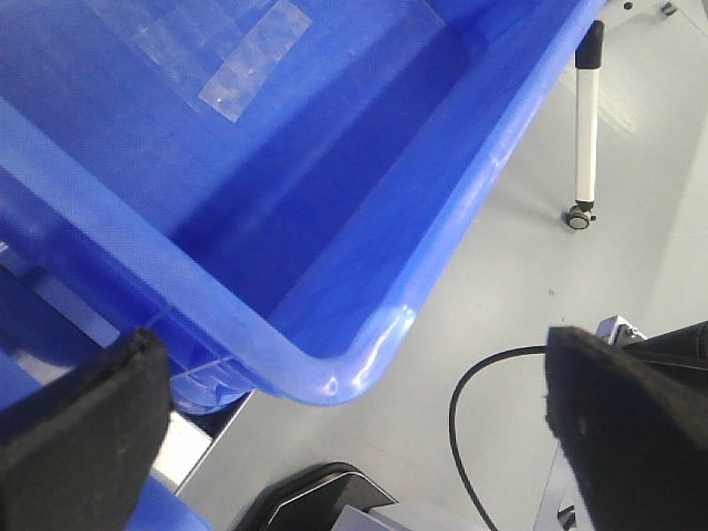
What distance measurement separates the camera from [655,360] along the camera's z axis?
468mm

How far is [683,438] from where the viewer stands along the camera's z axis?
0.08 meters

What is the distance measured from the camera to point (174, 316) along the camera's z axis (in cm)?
18.5

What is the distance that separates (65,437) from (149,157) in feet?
0.90

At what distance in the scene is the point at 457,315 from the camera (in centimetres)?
124.6

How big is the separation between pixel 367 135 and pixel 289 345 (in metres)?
0.27

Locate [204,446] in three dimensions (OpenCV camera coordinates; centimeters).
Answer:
(-7.8, 10.6, 28.6)

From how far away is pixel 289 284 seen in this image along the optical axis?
0.35m

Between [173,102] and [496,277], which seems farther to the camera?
[496,277]

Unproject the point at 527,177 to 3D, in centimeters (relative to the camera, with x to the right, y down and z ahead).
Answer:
(46.5, -17.8, 147.5)

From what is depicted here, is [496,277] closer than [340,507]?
No

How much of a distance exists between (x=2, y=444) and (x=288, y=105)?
1.128ft

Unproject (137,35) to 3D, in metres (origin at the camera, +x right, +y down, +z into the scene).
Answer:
(-0.139, -0.133, 0.353)

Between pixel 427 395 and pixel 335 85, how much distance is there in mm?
860

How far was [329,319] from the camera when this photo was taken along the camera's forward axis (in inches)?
9.39

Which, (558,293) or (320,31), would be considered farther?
(558,293)

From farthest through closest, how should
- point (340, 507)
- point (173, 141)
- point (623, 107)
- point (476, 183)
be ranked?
1. point (623, 107)
2. point (340, 507)
3. point (173, 141)
4. point (476, 183)

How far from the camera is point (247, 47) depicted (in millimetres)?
391

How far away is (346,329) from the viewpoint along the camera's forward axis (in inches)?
8.12

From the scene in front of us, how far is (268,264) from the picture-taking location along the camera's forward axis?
13.55 inches

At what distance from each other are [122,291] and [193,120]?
17.1cm

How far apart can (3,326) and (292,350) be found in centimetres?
16.8

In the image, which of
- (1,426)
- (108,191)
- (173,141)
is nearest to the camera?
(1,426)
